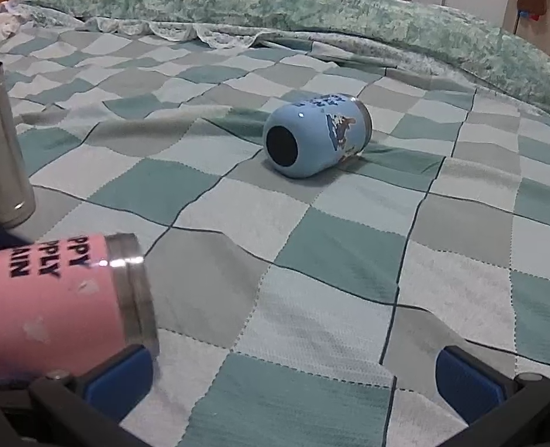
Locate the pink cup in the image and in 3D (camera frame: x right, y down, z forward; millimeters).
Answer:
(50,303), at (-113, 39, 195)

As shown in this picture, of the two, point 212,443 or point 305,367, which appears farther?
point 305,367

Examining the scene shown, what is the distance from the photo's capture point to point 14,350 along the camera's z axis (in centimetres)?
18.7

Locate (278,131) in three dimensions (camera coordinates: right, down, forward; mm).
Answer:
(4, -97, 453)

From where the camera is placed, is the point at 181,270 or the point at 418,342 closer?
the point at 418,342

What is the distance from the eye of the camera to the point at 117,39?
982 millimetres

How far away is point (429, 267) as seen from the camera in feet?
1.12

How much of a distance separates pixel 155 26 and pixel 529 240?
102.4 centimetres

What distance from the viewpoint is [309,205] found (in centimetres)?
42.0

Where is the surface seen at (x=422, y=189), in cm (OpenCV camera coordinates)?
(16.2, -3.9, 45.9)

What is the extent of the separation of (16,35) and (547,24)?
7.066 ft

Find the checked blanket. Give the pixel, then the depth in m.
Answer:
(412, 233), 0.387 m

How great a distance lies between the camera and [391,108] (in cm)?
70.0

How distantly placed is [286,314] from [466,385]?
0.19 metres

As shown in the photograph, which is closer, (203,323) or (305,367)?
(305,367)

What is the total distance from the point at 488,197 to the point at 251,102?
37.7cm

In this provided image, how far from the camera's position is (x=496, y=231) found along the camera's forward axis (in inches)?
15.24

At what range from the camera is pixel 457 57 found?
0.86 meters

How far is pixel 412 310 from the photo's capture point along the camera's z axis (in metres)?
0.29
